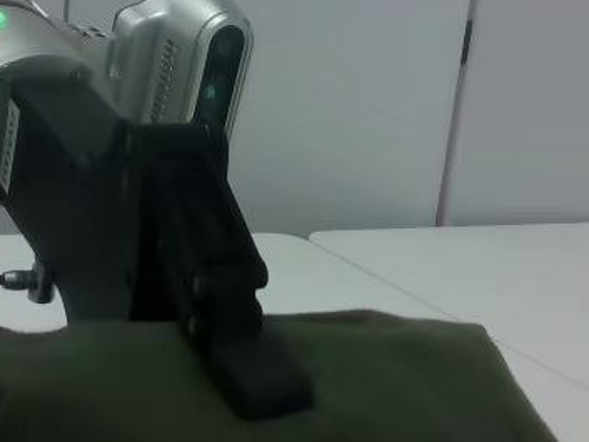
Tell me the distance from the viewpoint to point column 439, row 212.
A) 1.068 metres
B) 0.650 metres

A) 1.068 metres

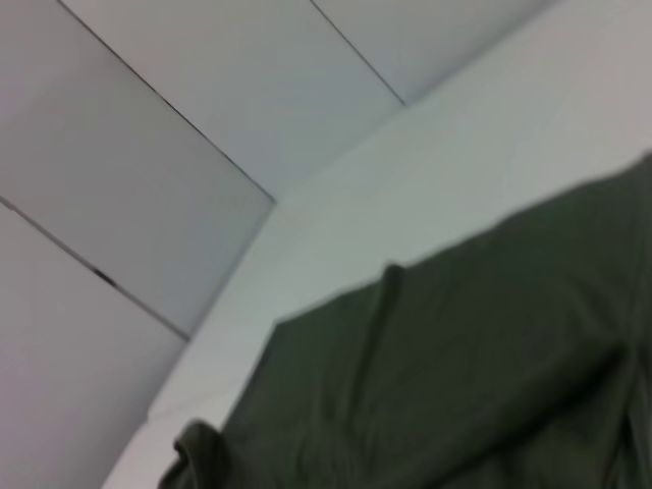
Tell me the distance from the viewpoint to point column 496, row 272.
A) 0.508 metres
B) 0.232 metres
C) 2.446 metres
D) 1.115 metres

A) 0.508 metres

